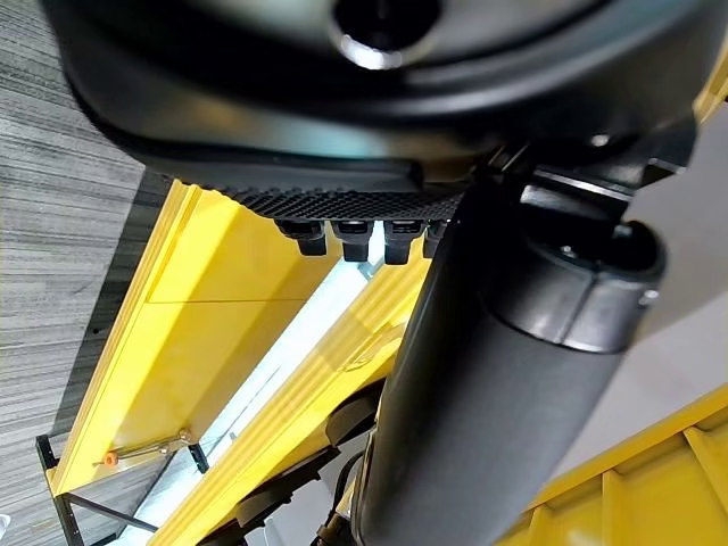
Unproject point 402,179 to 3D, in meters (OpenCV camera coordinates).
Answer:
(0.004, -0.018, 0.058)

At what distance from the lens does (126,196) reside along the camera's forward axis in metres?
0.70

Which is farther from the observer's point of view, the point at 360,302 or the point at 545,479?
the point at 360,302

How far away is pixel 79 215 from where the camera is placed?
673 mm

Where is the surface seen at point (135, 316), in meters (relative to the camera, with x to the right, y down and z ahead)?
(-0.478, 0.061, 0.672)

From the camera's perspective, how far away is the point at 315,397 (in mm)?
429

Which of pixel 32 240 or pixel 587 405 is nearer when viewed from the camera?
pixel 587 405

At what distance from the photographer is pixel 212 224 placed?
24.29 inches

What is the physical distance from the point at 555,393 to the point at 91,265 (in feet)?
3.23

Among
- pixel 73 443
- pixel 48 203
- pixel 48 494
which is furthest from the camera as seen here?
pixel 48 494

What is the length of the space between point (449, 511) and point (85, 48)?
0.330ft

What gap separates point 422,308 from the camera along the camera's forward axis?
6.9cm

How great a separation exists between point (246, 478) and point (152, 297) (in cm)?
37.8

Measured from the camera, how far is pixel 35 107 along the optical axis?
1.685ft

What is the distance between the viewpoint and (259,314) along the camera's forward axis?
921 mm

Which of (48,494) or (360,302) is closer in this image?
(360,302)

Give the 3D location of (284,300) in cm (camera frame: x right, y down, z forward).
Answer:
(-26.3, 4.2, 94.5)

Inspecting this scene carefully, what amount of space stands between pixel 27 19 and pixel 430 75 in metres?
0.70

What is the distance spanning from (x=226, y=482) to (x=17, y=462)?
1.07 meters

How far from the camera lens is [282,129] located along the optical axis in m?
0.05

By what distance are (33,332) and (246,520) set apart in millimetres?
658

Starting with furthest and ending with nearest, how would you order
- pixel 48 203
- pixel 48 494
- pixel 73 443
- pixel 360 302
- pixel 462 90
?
1. pixel 48 494
2. pixel 73 443
3. pixel 48 203
4. pixel 360 302
5. pixel 462 90

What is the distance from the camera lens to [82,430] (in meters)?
0.83
